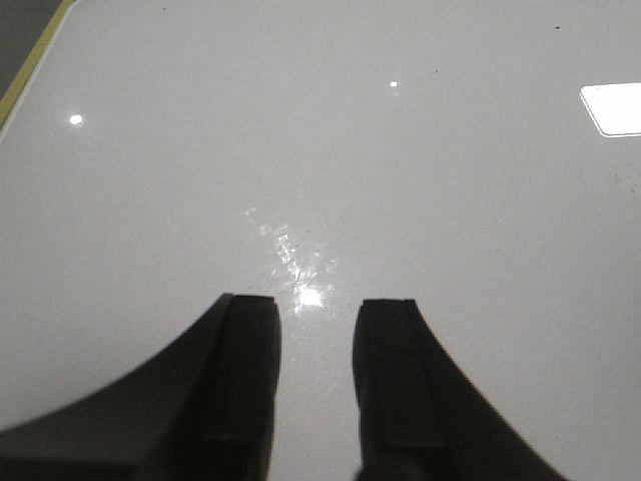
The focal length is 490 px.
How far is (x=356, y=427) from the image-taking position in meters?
0.315

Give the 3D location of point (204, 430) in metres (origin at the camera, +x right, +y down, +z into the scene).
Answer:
(-0.018, 0.032, 0.075)

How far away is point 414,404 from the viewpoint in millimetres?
80

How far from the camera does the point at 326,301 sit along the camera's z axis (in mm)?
375

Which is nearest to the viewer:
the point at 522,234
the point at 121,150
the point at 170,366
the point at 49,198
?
the point at 170,366

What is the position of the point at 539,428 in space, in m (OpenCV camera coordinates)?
(0.136, 0.131, 0.308)

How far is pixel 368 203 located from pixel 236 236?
118 mm

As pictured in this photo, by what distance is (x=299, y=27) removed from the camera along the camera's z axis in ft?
2.040

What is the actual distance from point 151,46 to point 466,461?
2.118 ft

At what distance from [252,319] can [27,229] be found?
41.7 centimetres

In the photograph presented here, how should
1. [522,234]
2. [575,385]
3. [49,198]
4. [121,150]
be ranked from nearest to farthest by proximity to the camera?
[575,385]
[522,234]
[49,198]
[121,150]

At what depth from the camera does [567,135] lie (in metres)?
0.468

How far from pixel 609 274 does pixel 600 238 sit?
3.3 cm

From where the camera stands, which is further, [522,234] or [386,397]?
[522,234]

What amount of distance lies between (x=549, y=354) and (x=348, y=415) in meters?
0.143

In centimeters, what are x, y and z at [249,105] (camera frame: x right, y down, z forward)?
(-7.7, -12.1, 53.0)

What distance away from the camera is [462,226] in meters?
0.409

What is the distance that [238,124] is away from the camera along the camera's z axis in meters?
0.512

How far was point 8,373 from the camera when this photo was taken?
0.357 meters

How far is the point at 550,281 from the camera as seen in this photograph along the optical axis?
1.222 feet

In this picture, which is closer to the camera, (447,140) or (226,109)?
(447,140)

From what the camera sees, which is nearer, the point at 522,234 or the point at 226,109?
the point at 522,234

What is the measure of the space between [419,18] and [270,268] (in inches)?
15.57
